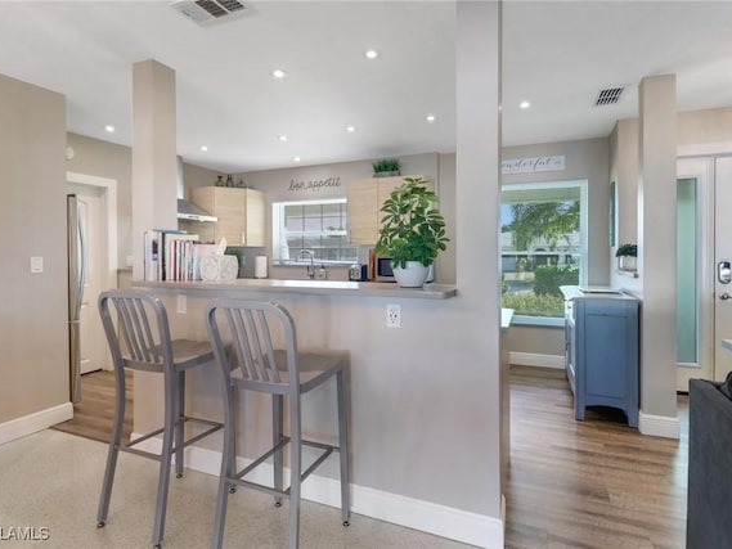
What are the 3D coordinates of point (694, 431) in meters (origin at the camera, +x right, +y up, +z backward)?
(1.25, -0.60, -1.48)

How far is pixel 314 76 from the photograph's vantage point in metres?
2.97

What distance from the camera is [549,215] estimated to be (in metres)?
4.82

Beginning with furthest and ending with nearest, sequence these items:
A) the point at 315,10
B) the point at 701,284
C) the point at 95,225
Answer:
the point at 95,225
the point at 701,284
the point at 315,10

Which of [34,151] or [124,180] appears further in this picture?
[124,180]

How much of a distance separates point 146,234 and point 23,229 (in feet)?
4.14

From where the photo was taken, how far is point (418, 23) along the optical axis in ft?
7.50

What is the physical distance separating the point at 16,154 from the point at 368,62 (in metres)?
2.74

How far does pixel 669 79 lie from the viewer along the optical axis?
292cm

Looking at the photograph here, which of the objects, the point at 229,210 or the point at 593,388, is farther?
the point at 229,210

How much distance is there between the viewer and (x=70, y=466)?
2.56m

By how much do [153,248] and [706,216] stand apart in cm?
471

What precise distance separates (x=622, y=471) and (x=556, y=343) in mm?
2422

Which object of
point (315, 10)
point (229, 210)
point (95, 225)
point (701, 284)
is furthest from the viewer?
point (229, 210)

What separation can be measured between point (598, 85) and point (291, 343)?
319cm

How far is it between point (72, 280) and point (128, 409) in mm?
1224

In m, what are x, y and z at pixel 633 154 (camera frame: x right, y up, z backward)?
(2.62, 1.17, -3.81)

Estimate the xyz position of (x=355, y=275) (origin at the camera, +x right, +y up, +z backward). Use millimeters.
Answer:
(-136, -20, -5362)

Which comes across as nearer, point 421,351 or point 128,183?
point 421,351

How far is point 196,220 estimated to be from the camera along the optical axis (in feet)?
17.7

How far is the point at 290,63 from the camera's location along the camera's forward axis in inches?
109

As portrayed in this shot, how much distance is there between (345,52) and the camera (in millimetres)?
2605

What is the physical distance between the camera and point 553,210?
479cm
